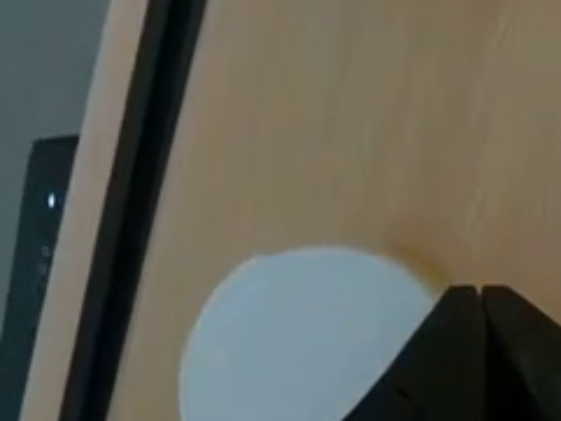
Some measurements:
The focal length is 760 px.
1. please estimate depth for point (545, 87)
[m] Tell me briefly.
It's about 0.164 m away.
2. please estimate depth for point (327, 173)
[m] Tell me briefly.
It's about 0.177 m away.
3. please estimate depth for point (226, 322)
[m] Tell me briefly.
It's about 0.108 m away.
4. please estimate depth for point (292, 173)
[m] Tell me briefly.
It's about 0.179 m away.
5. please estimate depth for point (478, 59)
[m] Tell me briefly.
It's about 0.168 m away.
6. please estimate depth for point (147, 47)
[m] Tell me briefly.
It's about 0.191 m away.
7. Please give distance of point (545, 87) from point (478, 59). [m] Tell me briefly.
~0.017 m
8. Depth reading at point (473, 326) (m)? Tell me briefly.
Approximately 0.088 m.
